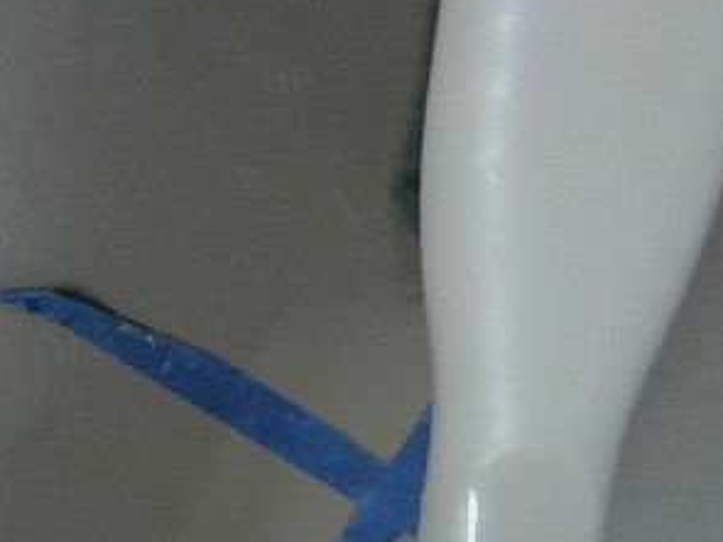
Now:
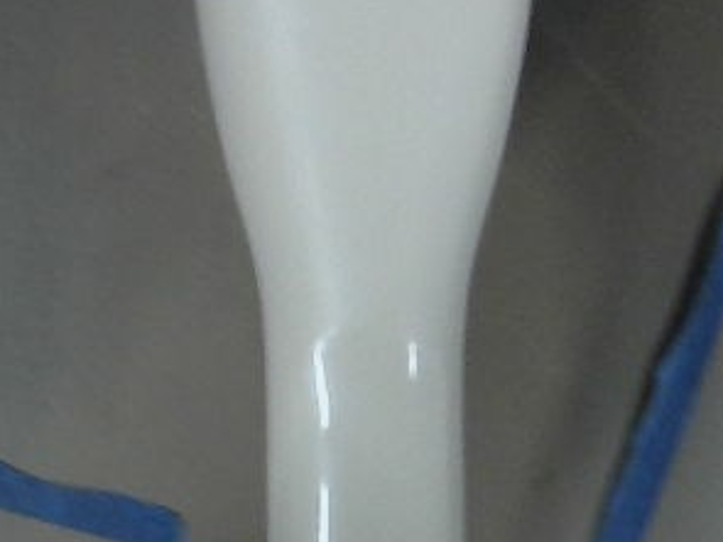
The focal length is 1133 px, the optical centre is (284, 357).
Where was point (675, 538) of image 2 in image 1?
hidden
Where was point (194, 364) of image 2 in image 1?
[50, 49]
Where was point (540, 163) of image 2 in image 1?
out of view
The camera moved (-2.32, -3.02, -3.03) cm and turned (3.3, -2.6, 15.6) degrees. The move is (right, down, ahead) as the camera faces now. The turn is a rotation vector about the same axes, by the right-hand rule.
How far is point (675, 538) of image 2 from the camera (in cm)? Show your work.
Same point in image 1: hidden, so can't triangulate
Depth ≈ 22.8 cm
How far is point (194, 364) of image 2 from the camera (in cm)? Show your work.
Same point in image 1: (50, 49)
Lens distortion: small
With the camera's turn undone = (50, 49) rotated by (-3.3, 2.6, -15.6) degrees = (41, 185)
Shift in y = 185 − 364 = -179 px
Pixels from centre = 185 − 357 = -172 px
Depth = (focal length × move down − pixels from centre × move ahead) ÷ shift = (1133 × (-3.02) − (-172) × (-3.03)) ÷ (-179) = (-3421.66 − 521.16) ÷ (-179) = -3942.82 ÷ (-179) = 22.0 cm
